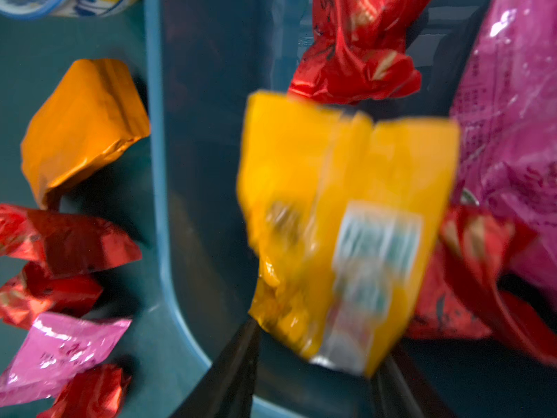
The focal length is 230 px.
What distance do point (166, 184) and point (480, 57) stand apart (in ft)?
0.40

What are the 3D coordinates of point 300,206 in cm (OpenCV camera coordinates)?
(0.7, -0.1, 6.7)

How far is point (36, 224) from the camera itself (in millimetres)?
152

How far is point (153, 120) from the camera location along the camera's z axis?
94mm

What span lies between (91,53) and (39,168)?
0.09m

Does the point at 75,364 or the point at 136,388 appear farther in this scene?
the point at 136,388

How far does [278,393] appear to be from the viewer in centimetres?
9.2

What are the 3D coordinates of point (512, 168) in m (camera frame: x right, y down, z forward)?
(0.076, -0.012, 0.069)

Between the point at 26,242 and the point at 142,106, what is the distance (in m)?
0.10

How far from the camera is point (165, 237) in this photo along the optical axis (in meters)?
0.10

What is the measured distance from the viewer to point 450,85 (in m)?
0.10

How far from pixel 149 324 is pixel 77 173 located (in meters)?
0.13

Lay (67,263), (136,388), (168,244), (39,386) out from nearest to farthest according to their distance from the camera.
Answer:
(168,244) → (67,263) → (39,386) → (136,388)

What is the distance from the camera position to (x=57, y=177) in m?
0.17

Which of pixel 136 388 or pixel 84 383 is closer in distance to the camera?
pixel 84 383

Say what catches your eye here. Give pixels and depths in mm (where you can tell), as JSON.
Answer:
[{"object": "blurred yellow packet", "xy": [343, 217], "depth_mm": 63}, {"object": "red packet", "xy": [358, 65]}, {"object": "pink packet", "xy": [549, 145], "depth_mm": 62}]

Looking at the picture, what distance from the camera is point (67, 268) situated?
0.502 feet

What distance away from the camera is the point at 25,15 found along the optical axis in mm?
122
